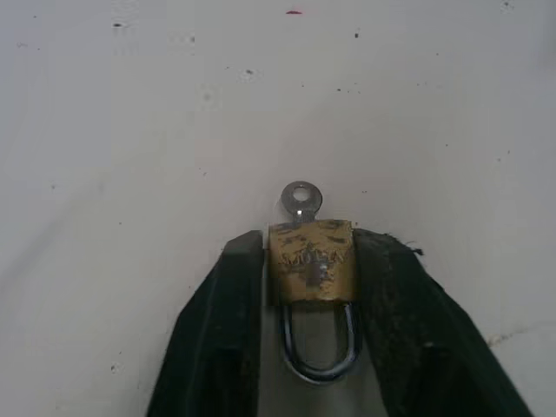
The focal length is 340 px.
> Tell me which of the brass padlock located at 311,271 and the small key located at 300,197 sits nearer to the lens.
The brass padlock
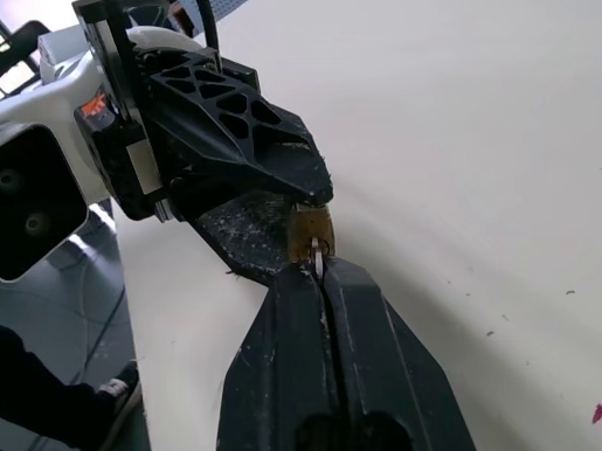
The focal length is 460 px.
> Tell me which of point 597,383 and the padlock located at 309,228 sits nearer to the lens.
The padlock located at 309,228
